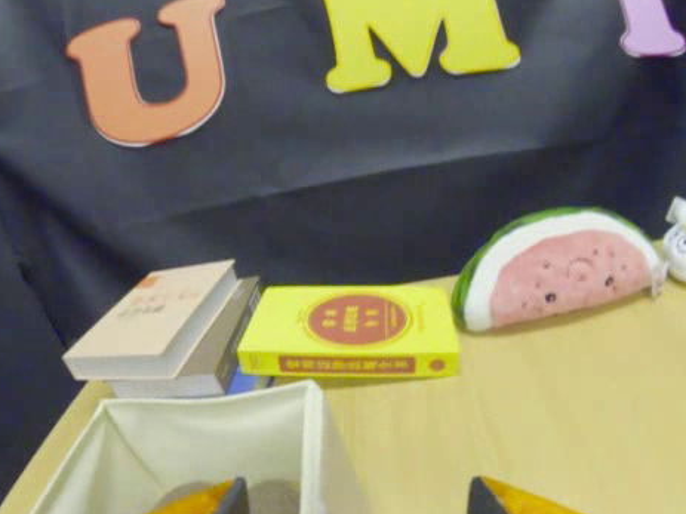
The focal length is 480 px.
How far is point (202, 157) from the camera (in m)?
0.829
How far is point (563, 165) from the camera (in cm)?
83.6
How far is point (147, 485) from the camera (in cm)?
34.9
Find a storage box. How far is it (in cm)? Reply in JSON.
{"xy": [154, 445], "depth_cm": 34.3}
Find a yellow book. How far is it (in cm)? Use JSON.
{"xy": [332, 331], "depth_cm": 58.3}
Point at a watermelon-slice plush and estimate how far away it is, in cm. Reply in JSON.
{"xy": [569, 259], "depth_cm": 58.0}
